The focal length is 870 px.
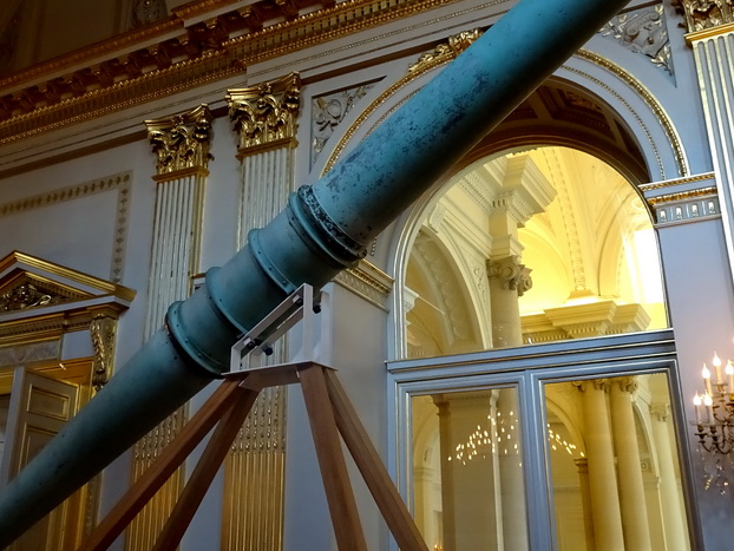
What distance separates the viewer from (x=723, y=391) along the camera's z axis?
14.1ft

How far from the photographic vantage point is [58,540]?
6398 millimetres

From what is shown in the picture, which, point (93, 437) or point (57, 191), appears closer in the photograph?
point (93, 437)

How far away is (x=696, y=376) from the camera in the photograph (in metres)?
4.49

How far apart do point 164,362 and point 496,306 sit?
6.56 meters

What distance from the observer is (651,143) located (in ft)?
16.4

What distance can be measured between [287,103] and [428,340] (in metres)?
2.75

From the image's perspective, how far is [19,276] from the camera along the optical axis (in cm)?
695

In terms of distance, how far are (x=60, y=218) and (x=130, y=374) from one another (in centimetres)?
473

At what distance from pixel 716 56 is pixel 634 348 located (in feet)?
5.63

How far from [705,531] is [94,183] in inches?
203

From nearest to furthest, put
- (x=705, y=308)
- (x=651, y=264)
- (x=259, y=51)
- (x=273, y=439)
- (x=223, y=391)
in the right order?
1. (x=223, y=391)
2. (x=705, y=308)
3. (x=273, y=439)
4. (x=259, y=51)
5. (x=651, y=264)

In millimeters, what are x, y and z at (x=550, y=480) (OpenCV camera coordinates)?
(1076, 1204, 5251)

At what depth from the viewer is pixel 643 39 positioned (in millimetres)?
5270

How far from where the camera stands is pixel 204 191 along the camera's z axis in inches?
253

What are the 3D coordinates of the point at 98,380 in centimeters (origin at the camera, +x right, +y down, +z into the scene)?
(-194, 76, 628)

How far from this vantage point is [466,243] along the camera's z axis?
28.9ft

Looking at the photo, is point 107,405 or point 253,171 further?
point 253,171

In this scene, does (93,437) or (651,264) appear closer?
(93,437)

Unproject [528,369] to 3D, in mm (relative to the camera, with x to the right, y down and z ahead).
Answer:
(991, 579, 5468)

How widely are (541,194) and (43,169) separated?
5.16 m

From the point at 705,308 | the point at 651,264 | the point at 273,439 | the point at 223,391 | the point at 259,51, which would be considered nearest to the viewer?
the point at 223,391

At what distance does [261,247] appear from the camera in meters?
2.62
